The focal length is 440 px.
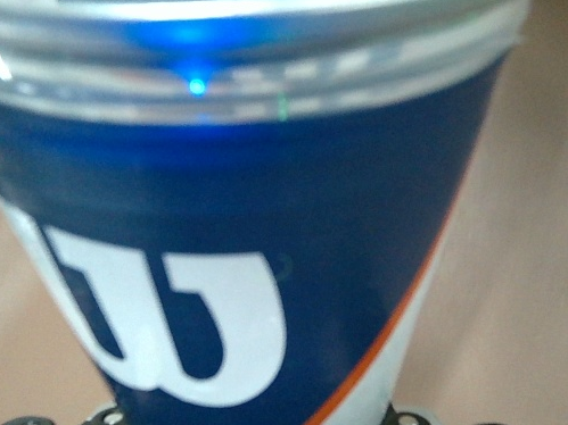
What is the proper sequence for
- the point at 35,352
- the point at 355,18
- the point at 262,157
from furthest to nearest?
1. the point at 35,352
2. the point at 355,18
3. the point at 262,157

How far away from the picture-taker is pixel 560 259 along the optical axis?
0.888ft

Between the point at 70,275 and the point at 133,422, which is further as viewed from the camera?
the point at 133,422

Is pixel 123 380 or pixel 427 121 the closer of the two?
pixel 123 380

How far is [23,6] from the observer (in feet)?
0.192

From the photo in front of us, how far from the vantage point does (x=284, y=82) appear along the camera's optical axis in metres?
0.065

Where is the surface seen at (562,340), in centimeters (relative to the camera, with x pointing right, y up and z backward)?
(16.7, -7.7, -25.4)

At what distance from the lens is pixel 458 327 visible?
274 millimetres

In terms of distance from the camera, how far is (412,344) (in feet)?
0.912

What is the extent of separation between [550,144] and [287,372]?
0.308m

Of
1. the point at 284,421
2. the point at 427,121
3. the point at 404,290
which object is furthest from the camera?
the point at 404,290

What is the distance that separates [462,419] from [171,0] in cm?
26.7

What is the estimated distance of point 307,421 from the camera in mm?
69

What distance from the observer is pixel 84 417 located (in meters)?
0.323

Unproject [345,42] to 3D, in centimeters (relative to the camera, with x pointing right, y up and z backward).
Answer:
(1.2, 3.2, -8.4)

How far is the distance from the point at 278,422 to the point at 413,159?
0.045 meters

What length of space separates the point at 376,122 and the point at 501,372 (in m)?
0.260

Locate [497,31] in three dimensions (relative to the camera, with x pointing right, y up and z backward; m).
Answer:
(0.098, 0.083, -0.200)

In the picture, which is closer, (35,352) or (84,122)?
(84,122)

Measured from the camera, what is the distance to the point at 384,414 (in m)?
0.110

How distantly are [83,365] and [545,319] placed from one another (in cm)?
33.0

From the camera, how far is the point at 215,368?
2.38 inches

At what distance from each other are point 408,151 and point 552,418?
10.22 inches
